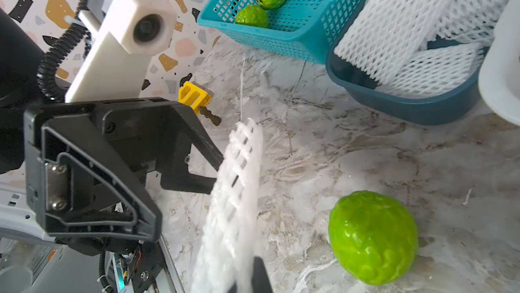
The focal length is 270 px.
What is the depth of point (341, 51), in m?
0.31
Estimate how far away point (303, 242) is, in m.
0.32
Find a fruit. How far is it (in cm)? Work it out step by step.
Pixel: (373, 228)
Edge pixels: (334, 253), (413, 219)
Apparent size = √((413 - 334)² + (253 - 219)²) = 86 px
Real size ≈ 7.2 cm
Distance from the camera = focal length × real size / apparent size = 270 × 7.2 / 86 = 22.6 cm
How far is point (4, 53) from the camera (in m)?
0.18
